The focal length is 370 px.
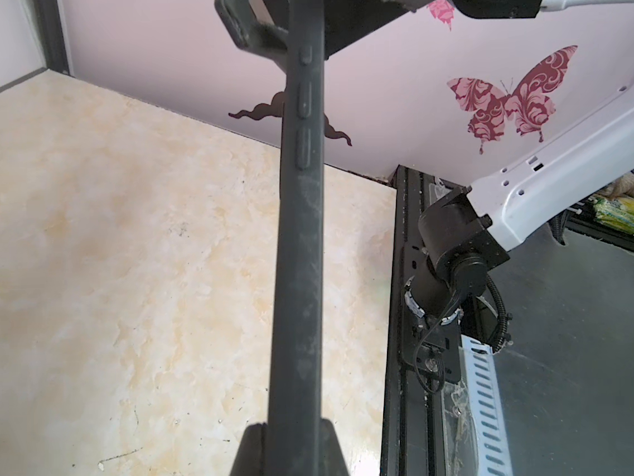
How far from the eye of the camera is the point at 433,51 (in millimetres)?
622

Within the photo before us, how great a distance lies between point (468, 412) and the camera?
0.417m

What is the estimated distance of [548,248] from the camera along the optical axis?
678 millimetres

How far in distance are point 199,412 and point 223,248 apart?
0.202 meters

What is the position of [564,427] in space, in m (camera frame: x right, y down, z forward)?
(0.269, 0.194, 0.442)

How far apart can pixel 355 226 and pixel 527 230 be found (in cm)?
25.0

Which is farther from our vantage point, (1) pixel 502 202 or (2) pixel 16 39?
(2) pixel 16 39

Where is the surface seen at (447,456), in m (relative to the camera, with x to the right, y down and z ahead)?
(0.125, 0.199, 0.383)

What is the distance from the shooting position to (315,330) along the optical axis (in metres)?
0.075

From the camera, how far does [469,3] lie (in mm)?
236

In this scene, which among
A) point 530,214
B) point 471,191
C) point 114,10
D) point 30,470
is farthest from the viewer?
point 114,10

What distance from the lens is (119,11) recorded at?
0.665 meters

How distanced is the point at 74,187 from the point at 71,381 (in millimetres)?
275

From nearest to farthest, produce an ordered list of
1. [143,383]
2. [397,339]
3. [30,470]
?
[30,470]
[143,383]
[397,339]

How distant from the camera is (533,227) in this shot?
0.391m

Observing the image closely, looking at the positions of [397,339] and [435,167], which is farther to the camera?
[435,167]

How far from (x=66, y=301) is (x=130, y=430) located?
0.153 meters

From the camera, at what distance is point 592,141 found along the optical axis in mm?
353

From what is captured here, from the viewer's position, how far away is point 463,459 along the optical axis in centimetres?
38.4

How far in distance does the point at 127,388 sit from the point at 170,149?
384 millimetres

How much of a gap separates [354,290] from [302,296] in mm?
431

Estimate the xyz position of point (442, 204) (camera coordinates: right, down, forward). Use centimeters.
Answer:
(13.7, -3.5, 43.3)

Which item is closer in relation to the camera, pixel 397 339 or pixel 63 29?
pixel 397 339
